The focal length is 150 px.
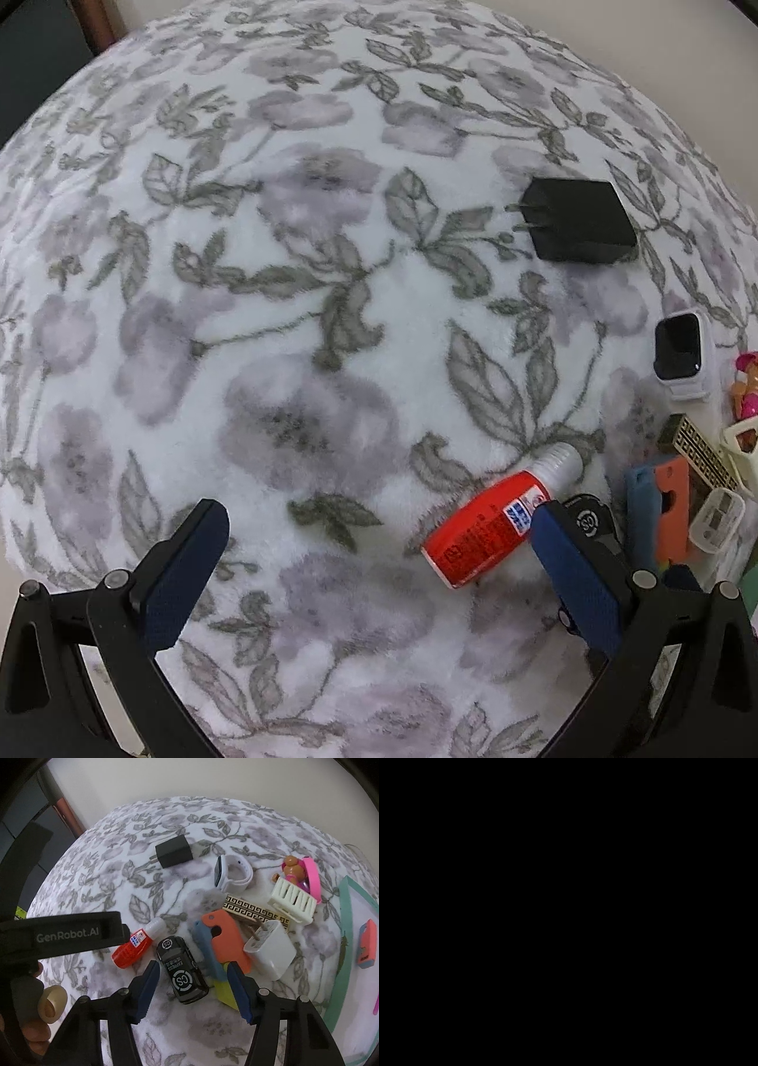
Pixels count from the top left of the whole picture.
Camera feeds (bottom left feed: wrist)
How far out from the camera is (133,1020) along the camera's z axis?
5.8cm

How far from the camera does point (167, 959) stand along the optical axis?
0.440 feet

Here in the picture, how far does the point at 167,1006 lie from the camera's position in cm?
13.6

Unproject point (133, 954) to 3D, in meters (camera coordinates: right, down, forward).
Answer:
(-0.064, 0.032, 0.148)

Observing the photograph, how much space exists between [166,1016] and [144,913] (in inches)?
5.08

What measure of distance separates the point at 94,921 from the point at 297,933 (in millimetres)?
197

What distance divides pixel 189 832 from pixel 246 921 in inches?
8.23

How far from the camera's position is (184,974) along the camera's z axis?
0.122 meters

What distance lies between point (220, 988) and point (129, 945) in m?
0.106

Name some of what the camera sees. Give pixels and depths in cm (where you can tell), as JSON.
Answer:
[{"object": "black toy car", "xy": [181, 968], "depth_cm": 12.5}, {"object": "patterned gold-black box", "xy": [255, 910], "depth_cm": 14.6}, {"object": "pink band", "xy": [313, 878]}, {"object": "teal-rimmed tray", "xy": [346, 910]}, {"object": "orange case", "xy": [225, 937], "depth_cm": 13.5}, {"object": "yellow block", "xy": [225, 992], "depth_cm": 12.5}]

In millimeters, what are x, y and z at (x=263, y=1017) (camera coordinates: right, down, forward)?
(33, 42, 51)

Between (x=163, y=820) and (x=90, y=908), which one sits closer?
(x=90, y=908)

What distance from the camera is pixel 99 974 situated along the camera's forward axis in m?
0.160

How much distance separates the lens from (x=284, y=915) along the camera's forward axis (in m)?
0.135

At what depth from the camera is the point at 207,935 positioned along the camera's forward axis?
0.141m

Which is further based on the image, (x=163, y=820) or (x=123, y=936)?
(x=163, y=820)

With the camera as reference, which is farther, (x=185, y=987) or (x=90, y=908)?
(x=90, y=908)

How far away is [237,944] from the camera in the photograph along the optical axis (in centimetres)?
13.1
